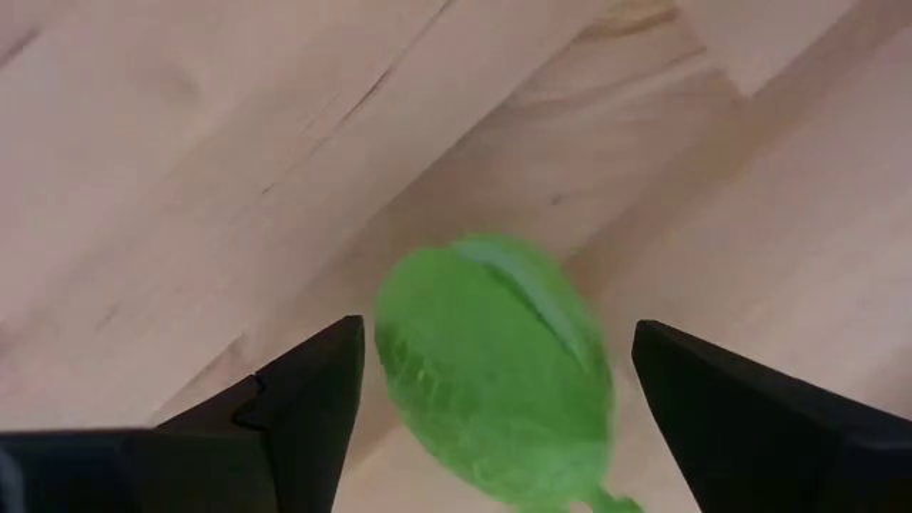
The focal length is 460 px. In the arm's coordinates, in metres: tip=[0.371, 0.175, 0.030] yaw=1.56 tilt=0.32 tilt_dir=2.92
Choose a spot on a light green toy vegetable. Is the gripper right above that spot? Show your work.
Light green toy vegetable: pixel (492, 374)
Going straight down, the gripper lands at: (496, 339)
Offset right in the picture ≈ -0.001 m
Offset up in the picture ≈ -0.007 m
Picture right, in the arm's axes = (cos(yaw), sin(yaw)) = (cos(1.56), sin(1.56)) = (0.011, 1.000)
Picture up, in the arm's axes = (-sin(yaw), cos(yaw)) = (-1.000, 0.011)
Move = offset right × picture right + offset up × picture up = -0.001 × (0.011, 1.000) + (-0.007) × (-1.000, 0.011) = (0.007, -0.001) m
Goal = tip + move = (0.371, 0.175) + (0.007, -0.001) = (0.378, 0.174) m
Length of the move = √(0.007² + (-0.001)²) = 0.007 m
Lined up (within 0.02 m)? 0.007 < 0.02, so yes
